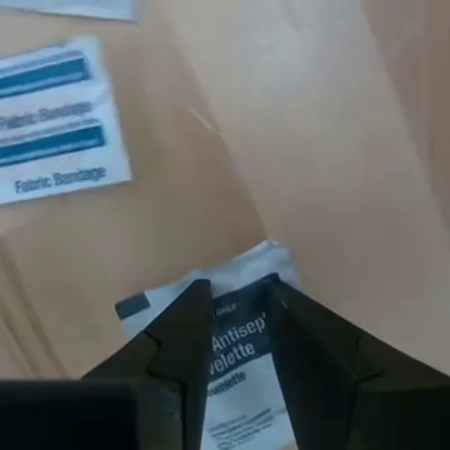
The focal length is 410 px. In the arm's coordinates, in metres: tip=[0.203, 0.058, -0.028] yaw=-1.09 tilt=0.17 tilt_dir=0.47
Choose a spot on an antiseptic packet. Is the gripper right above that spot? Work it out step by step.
Antiseptic packet: pixel (231, 363)
Spot straight below the gripper: (241, 293)
Gap right in the picture ≈ -0.003 m
Gap up in the picture ≈ -0.013 m
Picture right, in the arm's axes = (cos(yaw), sin(yaw)) = (cos(-1.09), sin(-1.09)) = (0.462, -0.887)
Picture up, in the arm's axes = (-sin(yaw), cos(yaw)) = (0.887, 0.462)
Move = gap right · picture right + gap up · picture up = -0.003 · (0.462, -0.887) + (-0.013) · (0.887, 0.462) = (-0.013, -0.003) m
New position = tip + move = (0.203, 0.058) + (-0.013, -0.003) = (0.190, 0.055) m
Length of the move = √((-0.013)² + (-0.003)²) = 0.013 m
Lined up (within 0.02 m)? 0.013 < 0.02, so yes
